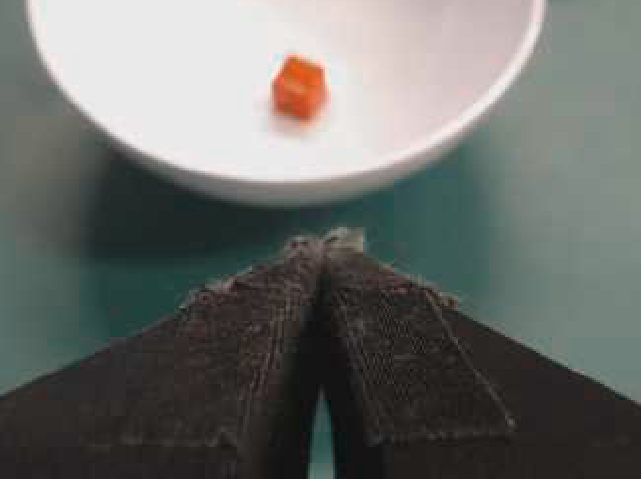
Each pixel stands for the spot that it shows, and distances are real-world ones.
Input: Can you estimate how far the spot at 75,251 is from the spot at 22,69? Answer in a sentence.
Output: The spot at 75,251 lies at a distance from the spot at 22,69 of about 7.9 cm.
Input: Estimate how far from the lens the spot at 75,251 is. Tell me briefly.
Output: The depth of the spot at 75,251 is 35.2 cm.
Input: Can you estimate how far the spot at 344,186 is from the spot at 332,38? Answer in a sentence.
Output: The Euclidean distance from the spot at 332,38 to the spot at 344,186 measures 10.1 cm.
Input: Straight-line distance, the spot at 630,140 to the spot at 200,205? Answer in a sentence.
Output: The distance separating the spot at 630,140 and the spot at 200,205 is roughly 13.1 cm.
Input: depth from camera for the spot at 22,69
Answer in a sentence.
Output: The distance between the lens and the spot at 22,69 is 40.0 cm.
Input: How far does the camera sit from the spot at 332,38? Answer in a sentence.
Output: The camera sees the spot at 332,38 at a depth of 39.3 cm.
Input: Which object lies further away from the lens, the spot at 200,205 or the spot at 344,186? Answer in a sentence.
Output: Of the spot at 200,205 and the spot at 344,186, the more distant from the viewpoint is the spot at 200,205.
Input: Would you say the spot at 170,56 sits under 19 cm away from the camera?
Output: no
